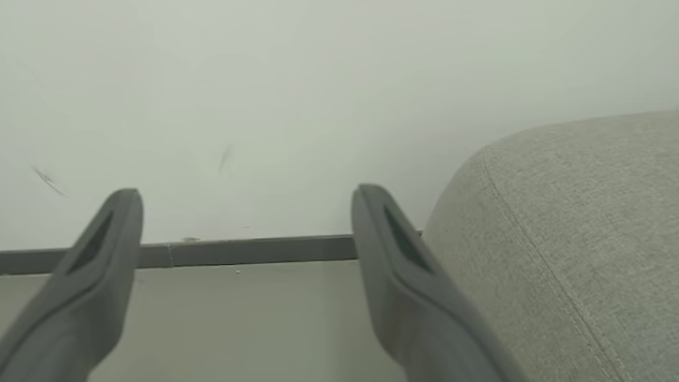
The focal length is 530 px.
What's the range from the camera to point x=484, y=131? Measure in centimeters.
76.1 cm

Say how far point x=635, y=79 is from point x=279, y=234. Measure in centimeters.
49.8 cm

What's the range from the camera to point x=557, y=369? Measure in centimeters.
30.6 cm

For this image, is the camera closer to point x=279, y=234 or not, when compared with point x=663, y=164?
no

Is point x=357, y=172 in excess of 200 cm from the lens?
no

